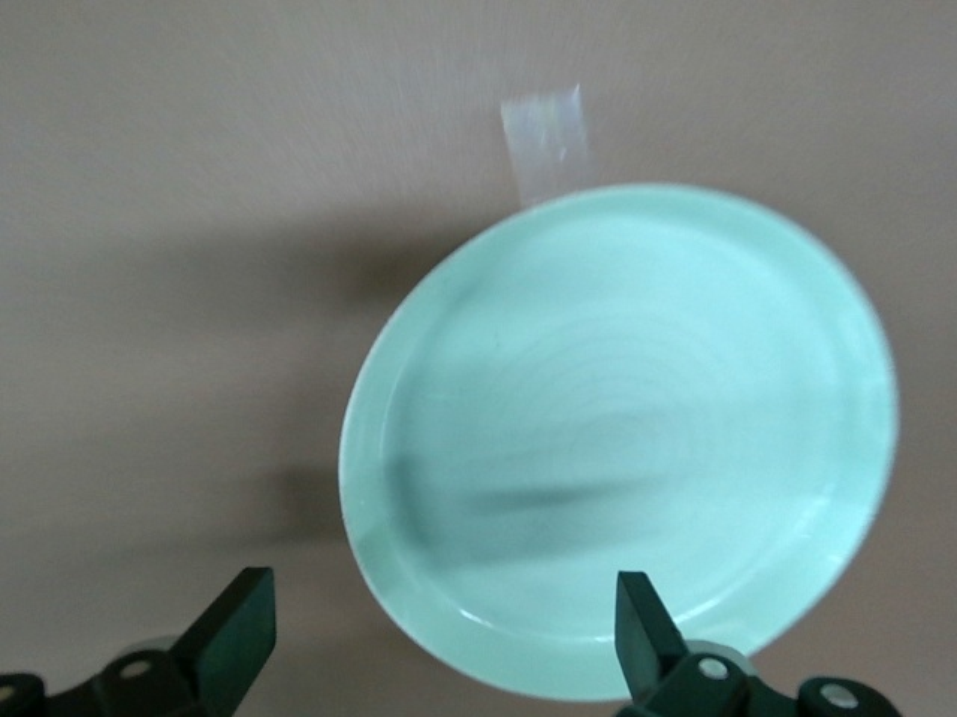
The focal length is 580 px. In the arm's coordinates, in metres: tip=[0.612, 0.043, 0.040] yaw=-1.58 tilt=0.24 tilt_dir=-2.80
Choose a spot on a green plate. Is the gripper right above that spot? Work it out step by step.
Green plate: at (639, 380)
Where the gripper would land: (443, 489)
Error right in the image: about 0.072 m
Error up in the image: about 0.039 m
Image right, in the arm's axes = (cos(yaw), sin(yaw)) = (cos(-1.58), sin(-1.58)) = (-0.009, -1.000)
Image up, in the arm's axes = (-sin(yaw), cos(yaw)) = (1.000, -0.009)
Move = error right * image right + error up * image up = 0.072 * (-0.009, -1.000) + 0.039 * (1.000, -0.009) = (0.038, -0.072) m
New position = tip + move = (0.612, 0.043) + (0.038, -0.072) = (0.650, -0.029) m
Length of the move = sqrt(0.038^2 + (-0.072)^2) = 0.081 m
Lined up (within 0.02 m)? 0.081 >= 0.02, so no
